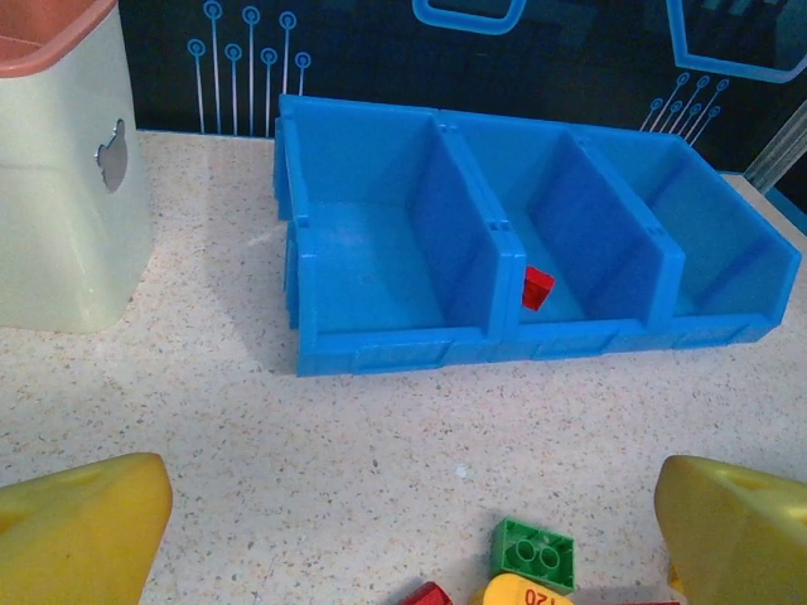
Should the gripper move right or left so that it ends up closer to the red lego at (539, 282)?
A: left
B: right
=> B
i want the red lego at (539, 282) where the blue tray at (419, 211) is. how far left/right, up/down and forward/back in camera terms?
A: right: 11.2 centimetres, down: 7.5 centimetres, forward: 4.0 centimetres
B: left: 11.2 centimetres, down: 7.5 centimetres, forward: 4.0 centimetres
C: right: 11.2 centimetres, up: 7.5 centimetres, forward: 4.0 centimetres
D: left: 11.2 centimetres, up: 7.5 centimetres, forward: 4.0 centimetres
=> D
